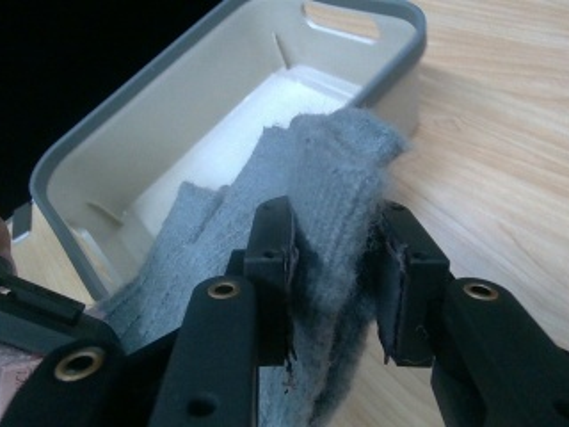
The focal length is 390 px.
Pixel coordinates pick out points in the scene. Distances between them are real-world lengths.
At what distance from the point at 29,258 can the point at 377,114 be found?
355 millimetres

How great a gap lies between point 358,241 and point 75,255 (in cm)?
20.4

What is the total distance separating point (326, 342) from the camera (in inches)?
3.62

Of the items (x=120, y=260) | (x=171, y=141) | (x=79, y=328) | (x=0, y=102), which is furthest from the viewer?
(x=0, y=102)

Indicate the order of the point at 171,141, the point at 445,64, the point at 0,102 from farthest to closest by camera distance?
the point at 0,102
the point at 171,141
the point at 445,64

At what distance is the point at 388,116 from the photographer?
256 millimetres

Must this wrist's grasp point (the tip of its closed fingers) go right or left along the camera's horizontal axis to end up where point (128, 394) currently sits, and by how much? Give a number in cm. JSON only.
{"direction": "left", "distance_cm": 3.4}

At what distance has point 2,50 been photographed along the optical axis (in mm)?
608

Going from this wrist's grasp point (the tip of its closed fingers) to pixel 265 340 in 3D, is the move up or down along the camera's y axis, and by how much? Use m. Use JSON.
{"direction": "down", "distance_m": 0.019}

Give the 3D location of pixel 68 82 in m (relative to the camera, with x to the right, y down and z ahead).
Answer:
(-0.383, -0.232, 0.689)

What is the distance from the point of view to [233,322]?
6.1 centimetres

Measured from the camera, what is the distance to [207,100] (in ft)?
1.216

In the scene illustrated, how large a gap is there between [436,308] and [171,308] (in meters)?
0.107

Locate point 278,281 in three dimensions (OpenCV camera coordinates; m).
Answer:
(-0.001, 0.013, 0.075)

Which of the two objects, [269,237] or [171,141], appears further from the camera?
[171,141]

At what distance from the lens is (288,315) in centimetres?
7.9

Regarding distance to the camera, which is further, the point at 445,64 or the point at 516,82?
the point at 445,64

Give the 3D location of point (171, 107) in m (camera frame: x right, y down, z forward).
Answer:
(-0.102, -0.096, 0.351)

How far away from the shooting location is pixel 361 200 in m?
0.088

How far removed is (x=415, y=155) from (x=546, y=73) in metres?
0.122

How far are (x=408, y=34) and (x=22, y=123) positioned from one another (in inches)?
26.67

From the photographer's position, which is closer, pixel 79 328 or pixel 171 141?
pixel 79 328

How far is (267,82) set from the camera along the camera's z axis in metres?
0.398

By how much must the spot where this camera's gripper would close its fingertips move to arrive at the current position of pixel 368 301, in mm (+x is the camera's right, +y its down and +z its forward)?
(10, 15, -17)

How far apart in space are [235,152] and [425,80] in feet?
0.589

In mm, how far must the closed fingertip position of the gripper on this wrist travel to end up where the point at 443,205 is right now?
183

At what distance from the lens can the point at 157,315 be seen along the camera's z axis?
151 millimetres
